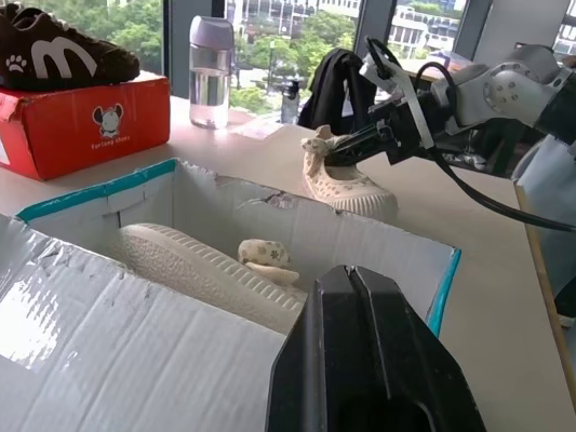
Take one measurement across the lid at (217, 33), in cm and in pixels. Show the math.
True span ~ 5.9 cm
Opposite edges: (191, 31), (233, 35)
Span in the image = sqrt((233 - 191)**2 + (35 - 31)**2) = 42 px
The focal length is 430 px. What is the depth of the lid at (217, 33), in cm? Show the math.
Depth = focal length * true span / span in the image = 430 * 5.9 / 42 = 60.4 cm
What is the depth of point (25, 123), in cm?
39.4
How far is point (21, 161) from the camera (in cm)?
42.1
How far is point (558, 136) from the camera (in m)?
0.378
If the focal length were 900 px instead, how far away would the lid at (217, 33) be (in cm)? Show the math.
Depth = focal length * true span / span in the image = 900 * 5.9 / 42 = 126.4 cm
